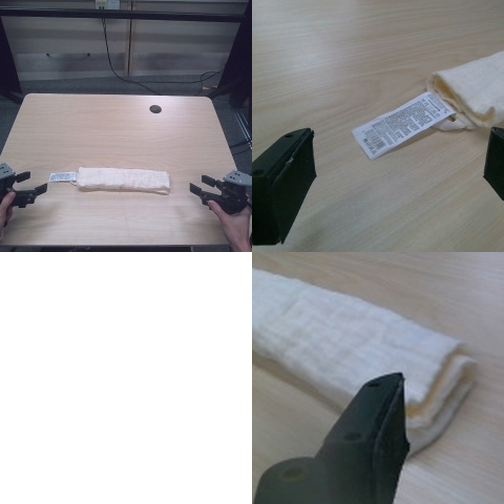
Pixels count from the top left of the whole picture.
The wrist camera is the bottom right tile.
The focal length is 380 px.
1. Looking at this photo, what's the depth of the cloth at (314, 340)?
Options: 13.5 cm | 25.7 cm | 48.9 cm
25.7 cm
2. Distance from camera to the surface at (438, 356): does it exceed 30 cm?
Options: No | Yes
No
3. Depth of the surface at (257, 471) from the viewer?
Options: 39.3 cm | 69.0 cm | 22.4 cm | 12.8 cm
22.4 cm
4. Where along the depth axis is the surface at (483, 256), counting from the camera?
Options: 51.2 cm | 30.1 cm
30.1 cm
